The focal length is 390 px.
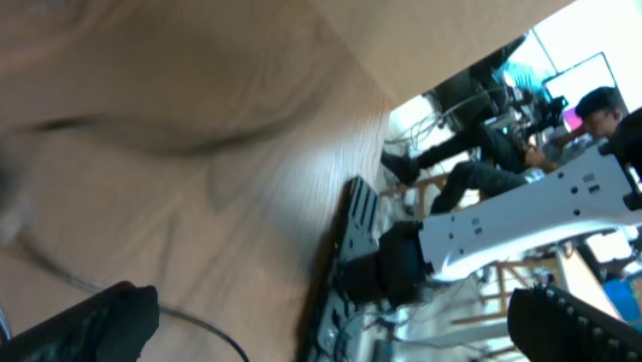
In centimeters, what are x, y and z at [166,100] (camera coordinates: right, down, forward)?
(-17.8, -9.3, 45.5)

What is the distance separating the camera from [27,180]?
322 millimetres

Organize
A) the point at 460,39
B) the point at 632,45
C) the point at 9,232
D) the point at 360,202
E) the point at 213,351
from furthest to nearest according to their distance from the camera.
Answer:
1. the point at 632,45
2. the point at 460,39
3. the point at 360,202
4. the point at 213,351
5. the point at 9,232

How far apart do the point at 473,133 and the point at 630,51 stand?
6.173 feet

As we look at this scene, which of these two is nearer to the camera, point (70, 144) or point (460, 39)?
point (70, 144)

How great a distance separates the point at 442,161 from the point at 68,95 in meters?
2.375

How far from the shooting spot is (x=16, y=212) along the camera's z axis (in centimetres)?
30.8

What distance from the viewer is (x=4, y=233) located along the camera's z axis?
0.298 metres

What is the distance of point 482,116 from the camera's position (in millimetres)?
2828

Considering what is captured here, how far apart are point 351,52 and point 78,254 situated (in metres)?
0.719

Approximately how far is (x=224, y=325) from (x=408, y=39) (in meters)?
0.693

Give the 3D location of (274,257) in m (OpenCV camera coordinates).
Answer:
(-0.056, 0.093, 0.483)

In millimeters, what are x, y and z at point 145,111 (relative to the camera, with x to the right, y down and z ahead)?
(-190, -75, 427)

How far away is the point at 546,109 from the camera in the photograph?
2.487 meters

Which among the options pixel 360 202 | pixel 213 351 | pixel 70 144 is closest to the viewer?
pixel 70 144

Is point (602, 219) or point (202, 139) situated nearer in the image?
point (602, 219)

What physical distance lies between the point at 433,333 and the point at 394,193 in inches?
33.19

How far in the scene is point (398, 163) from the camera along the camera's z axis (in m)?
2.547

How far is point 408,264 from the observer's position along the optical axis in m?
0.424

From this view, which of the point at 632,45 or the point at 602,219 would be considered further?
the point at 632,45

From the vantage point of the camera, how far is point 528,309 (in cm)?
9.8

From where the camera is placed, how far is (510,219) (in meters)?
0.362

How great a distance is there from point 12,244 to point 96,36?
23.4 cm
